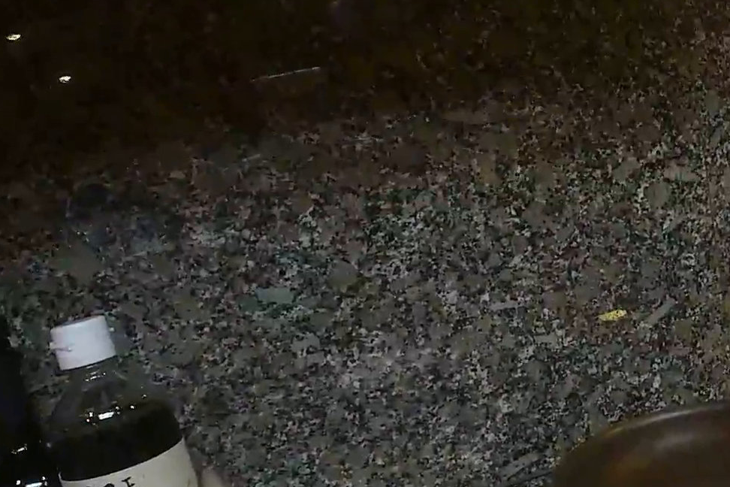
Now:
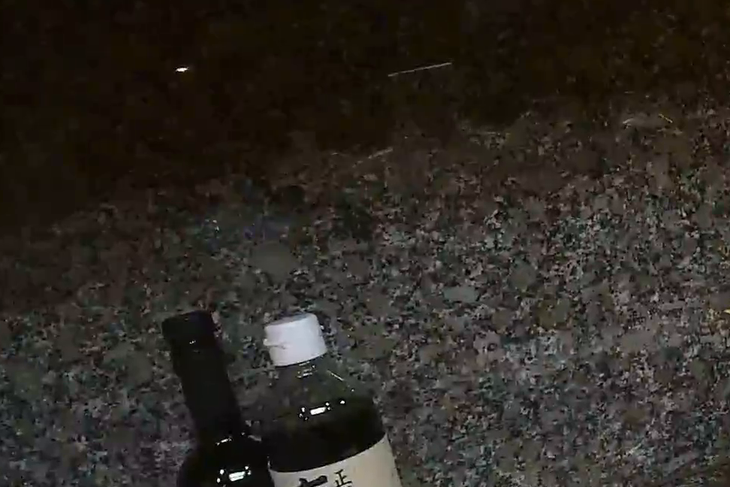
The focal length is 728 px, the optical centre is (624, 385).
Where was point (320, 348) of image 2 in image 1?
[108, 350]
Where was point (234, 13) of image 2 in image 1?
[41, 11]
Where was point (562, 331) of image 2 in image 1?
[386, 332]
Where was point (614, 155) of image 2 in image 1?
[437, 151]
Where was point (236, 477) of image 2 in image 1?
out of view
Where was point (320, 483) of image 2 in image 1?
out of view
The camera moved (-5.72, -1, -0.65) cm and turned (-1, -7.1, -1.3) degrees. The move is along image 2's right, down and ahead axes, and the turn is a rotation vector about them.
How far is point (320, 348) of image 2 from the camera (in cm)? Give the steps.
Match in image 1: (108, 350)
Lens distortion: too large to triangulate
Depth: about 39.5 cm
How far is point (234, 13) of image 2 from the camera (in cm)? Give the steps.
Match in image 1: (41, 11)
Lens distortion: too large to triangulate
Depth: about 41.7 cm
